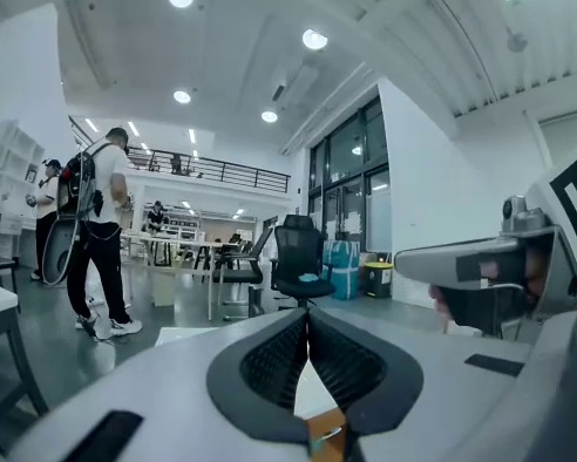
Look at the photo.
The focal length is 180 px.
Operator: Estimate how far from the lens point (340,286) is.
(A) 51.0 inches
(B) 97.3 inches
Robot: (B)
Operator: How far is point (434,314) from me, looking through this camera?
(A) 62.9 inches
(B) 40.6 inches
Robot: (A)
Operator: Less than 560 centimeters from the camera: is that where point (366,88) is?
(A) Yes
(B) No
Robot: (A)
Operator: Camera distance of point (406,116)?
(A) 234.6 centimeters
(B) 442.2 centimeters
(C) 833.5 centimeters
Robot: (A)
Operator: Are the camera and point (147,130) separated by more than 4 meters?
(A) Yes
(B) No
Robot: (A)
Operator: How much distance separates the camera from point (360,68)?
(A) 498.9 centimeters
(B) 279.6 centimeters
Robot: (B)
